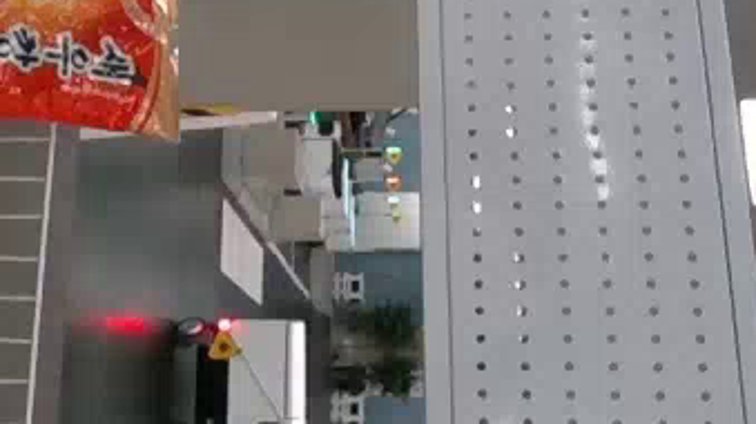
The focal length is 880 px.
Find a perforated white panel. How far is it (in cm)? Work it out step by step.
Pixel: (587, 184)
Opposite edges: (422, 182), (745, 176)
Span in pixels = sqrt((745 - 422)^2 + (182 - 176)^2) = 323 px
Real span: about 19.5 cm
Distance from the camera = focal length * real span / span in pixels = 880 * 19.5 / 323 = 53.1 cm
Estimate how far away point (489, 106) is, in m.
0.56
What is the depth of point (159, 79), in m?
0.58
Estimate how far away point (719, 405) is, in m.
0.50
